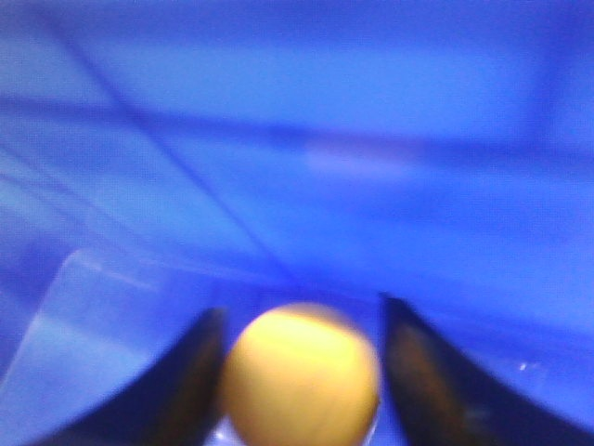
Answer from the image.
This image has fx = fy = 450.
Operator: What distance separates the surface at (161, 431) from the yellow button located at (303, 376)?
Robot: 35 mm.
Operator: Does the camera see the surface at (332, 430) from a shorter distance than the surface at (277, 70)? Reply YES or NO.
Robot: NO.
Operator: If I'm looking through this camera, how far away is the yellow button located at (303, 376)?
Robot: 95 mm.
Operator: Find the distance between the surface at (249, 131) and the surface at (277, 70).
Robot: 20 mm.
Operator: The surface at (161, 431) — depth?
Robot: 66 mm.
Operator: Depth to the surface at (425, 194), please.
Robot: 90 mm.
